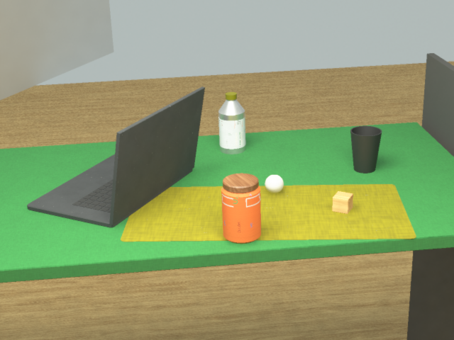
Query: Can you estimate how wide the jar at (241, 208) actually is?
Result: 0.08 m
Query: What's the minimum gripper opening that fits around the cup at (365, 148)?
Result: 0.06 m
Query: the cup at (365, 148) or the jar at (241, 208) nearer to camera
Result: the jar
Query: Is the cube at (342, 202) more than 0.02 m wide, edge to edge? Reply YES or NO.
Result: YES
Query: How long would the cup at (365, 148) be if I held it up to a ruler?
Result: 0.12 m
